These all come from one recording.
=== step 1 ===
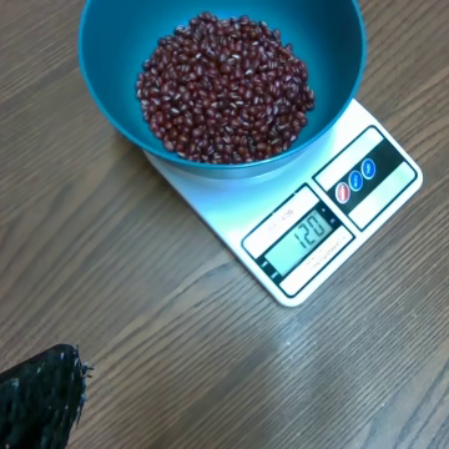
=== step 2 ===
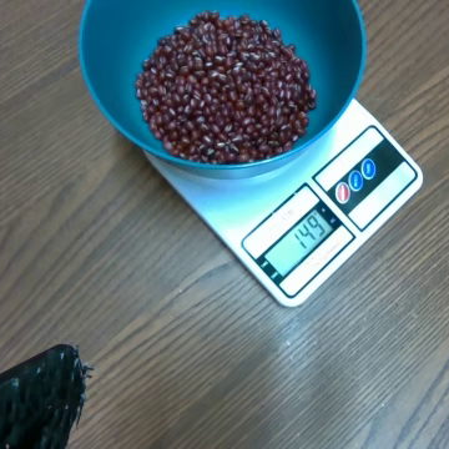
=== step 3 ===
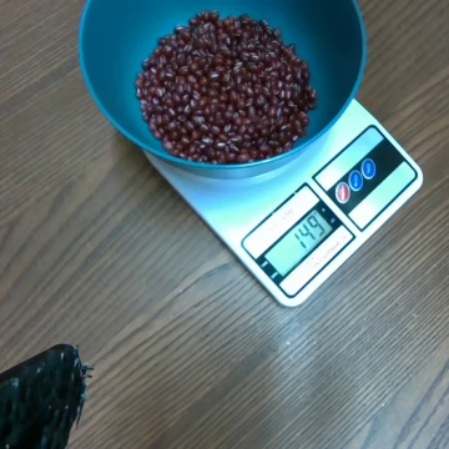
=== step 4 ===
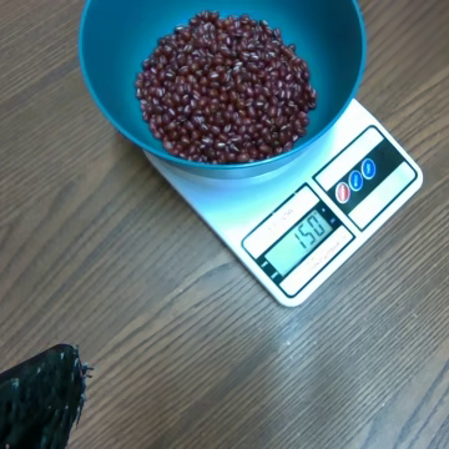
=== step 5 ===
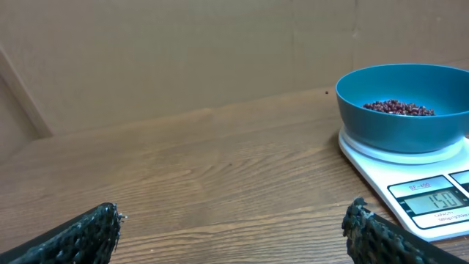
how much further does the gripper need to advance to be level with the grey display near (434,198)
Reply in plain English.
Along the gripper's pointing direction, the grey display near (434,198) lies ahead of the fingertips by 127 millimetres.
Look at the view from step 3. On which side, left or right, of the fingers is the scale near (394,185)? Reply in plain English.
For alignment with the scale near (394,185), the direction of travel is right.
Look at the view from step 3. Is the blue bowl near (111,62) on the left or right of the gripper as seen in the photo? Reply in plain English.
To bring the tool in line with the blue bowl near (111,62), nudge it left.
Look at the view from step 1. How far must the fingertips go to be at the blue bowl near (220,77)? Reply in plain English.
Measured from the fingertips, the blue bowl near (220,77) is 232 millimetres away.
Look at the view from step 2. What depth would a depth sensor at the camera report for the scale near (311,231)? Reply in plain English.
By my estimate, the scale near (311,231) is 297 millimetres from the camera.
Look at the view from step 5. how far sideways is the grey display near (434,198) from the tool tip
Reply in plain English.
Taken left-right from the claw, the grey display near (434,198) is located 214 millimetres right.
